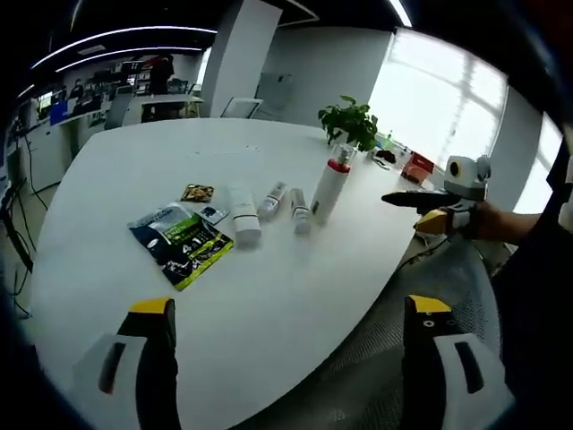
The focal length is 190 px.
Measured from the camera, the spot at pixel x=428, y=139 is 177.5 centimetres away.
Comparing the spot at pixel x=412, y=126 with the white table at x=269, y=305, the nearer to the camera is the white table at x=269, y=305.
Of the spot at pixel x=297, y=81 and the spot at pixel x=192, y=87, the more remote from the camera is the spot at pixel x=192, y=87.
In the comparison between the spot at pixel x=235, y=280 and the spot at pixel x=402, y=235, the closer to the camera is the spot at pixel x=235, y=280.
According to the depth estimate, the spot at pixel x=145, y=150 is 46.6 centimetres from the camera.
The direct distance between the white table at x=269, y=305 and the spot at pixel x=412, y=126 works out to 260.2 centimetres.
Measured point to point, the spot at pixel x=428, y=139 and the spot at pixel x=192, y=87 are 458.5 centimetres apart.
